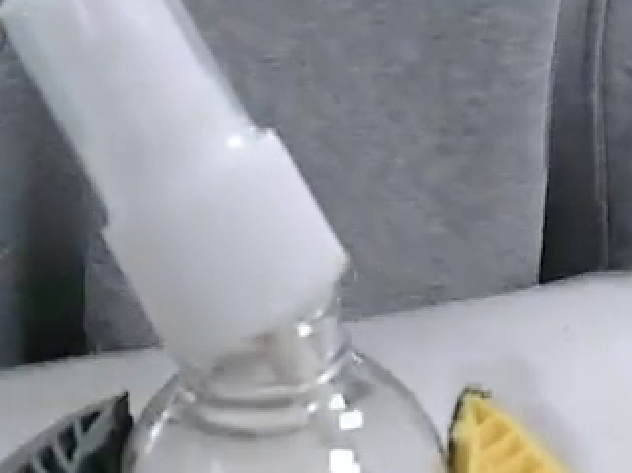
(1) What's the camera's distance to point column 452, row 271 (inches)? Leave out the unit.
Solution: 17.8
(2) Would you say point column 437, row 465 or point column 626, row 289 is farther from the camera?
Solution: point column 626, row 289
(3) I need to know if point column 393, row 208 is closer than 8.7 inches to the camera. Write 1 for yes and 0 for no.
Solution: 0
(4) For this image, determine the depth of point column 580, row 301. (Unit: inches) Leave out the unit.
Solution: 17.1
(5) Find the depth of point column 545, row 307. (Unit: inches) Leave out the unit.
Solution: 16.9
(6) From this vantage point, how far off is point column 267, row 325 (inches)? Leave out the unit.
Solution: 4.0
(7) Could you tell me how far apart point column 267, row 325 and point column 393, row 208 really are (inches)? Leave out the unit.
Solution: 13.5
